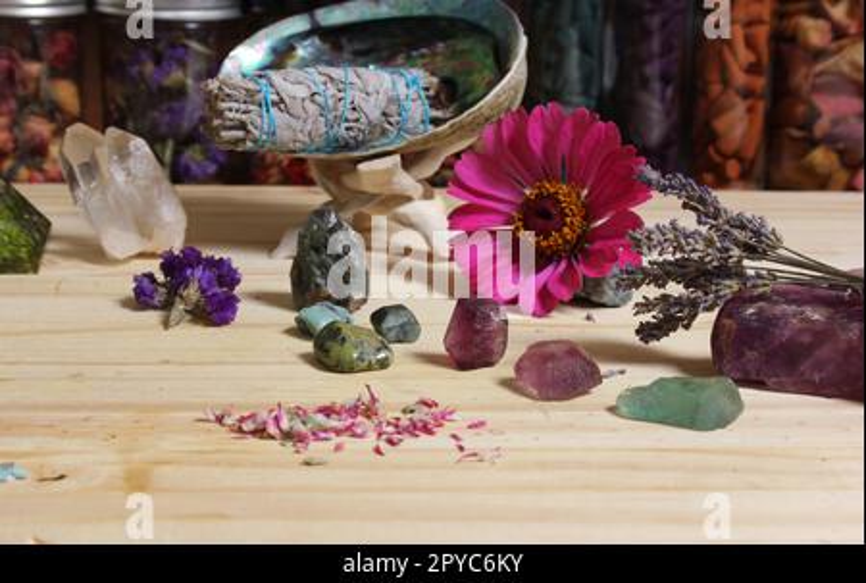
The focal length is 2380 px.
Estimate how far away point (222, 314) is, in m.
0.899
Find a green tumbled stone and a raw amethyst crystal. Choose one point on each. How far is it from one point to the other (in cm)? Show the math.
Green tumbled stone: at (684, 403), depth ≈ 78.8 cm
Raw amethyst crystal: at (557, 372), depth ≈ 81.4 cm
Offset across the image ≈ 4.2 cm
Depth offset = 81.4 - 78.8 = 2.6 cm
Total distance = √(offset across the image² + depth offset²) = √(4.2² + 2.6²) = 4.9 cm
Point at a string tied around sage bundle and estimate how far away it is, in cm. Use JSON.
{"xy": [324, 108], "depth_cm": 97.6}
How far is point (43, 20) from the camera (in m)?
1.146
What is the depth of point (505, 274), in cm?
90.0
